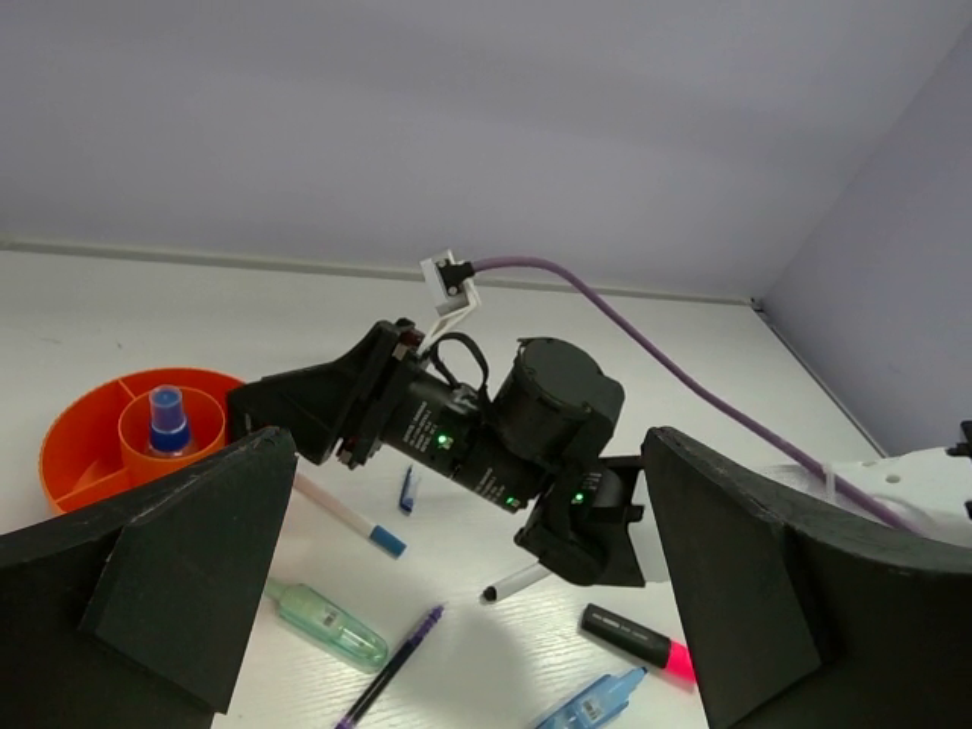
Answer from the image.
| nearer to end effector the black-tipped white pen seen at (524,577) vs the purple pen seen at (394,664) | purple pen |
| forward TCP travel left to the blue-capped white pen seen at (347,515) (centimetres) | 13.7 |
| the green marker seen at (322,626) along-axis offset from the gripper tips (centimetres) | 4.3 |
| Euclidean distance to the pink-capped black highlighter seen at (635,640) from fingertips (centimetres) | 40.6 |
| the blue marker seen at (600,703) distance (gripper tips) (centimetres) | 37.6 |
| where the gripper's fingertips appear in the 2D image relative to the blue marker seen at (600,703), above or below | above |
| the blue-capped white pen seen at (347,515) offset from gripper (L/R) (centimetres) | left: 11.3 |
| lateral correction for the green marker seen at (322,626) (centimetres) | left: 11.3 |
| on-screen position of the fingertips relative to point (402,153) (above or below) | below |
